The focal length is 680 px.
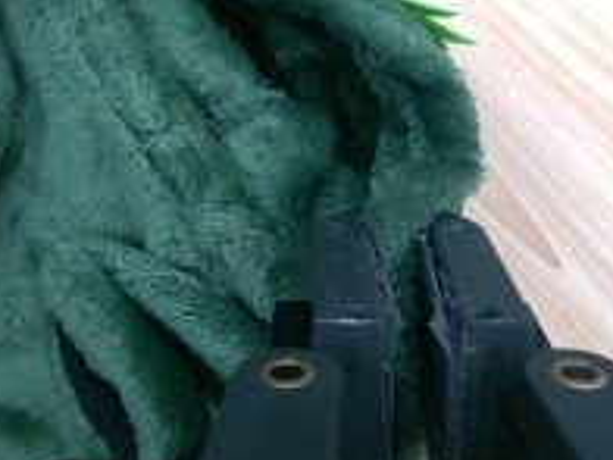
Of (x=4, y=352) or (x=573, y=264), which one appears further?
(x=573, y=264)

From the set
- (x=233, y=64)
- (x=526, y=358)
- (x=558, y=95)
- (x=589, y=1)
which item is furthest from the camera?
(x=589, y=1)

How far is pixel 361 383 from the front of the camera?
7.7 cm

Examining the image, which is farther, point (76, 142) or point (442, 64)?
point (76, 142)

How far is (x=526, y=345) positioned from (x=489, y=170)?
189mm

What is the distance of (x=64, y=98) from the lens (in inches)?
5.08

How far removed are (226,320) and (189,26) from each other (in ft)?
0.194

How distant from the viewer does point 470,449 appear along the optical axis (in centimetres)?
7.7

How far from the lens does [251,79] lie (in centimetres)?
11.8

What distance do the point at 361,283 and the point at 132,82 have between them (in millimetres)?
68

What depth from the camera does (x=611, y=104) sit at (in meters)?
0.274

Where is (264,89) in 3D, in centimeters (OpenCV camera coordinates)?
(-0.7, -2.4, 11.7)

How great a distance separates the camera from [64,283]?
99mm

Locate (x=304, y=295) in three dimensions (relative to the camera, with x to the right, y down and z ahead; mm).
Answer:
(0, 9, 95)

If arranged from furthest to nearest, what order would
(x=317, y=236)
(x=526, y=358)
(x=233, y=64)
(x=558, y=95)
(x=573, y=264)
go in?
1. (x=558, y=95)
2. (x=573, y=264)
3. (x=233, y=64)
4. (x=317, y=236)
5. (x=526, y=358)

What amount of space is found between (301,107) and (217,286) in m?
0.035

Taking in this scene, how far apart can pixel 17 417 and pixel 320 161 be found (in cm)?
6.0

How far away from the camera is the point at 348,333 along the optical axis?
7.6cm

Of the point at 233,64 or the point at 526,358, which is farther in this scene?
the point at 233,64

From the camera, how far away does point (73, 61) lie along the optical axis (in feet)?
0.423

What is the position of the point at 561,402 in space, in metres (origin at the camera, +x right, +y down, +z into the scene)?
(0.024, 0.016, 0.064)

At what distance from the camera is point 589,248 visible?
0.815 feet
